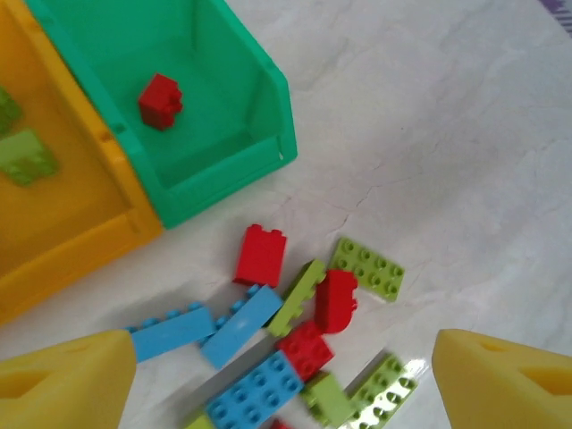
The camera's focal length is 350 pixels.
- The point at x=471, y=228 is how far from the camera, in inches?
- about 13.6 inches
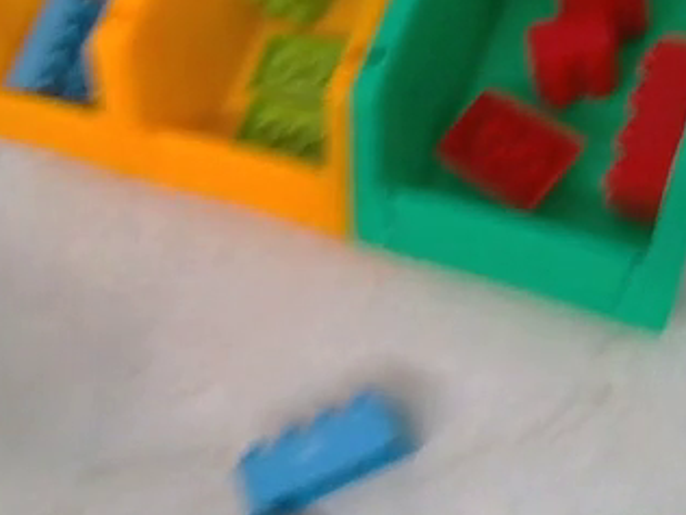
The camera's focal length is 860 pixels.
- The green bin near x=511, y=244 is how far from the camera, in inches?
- about 12.0 inches
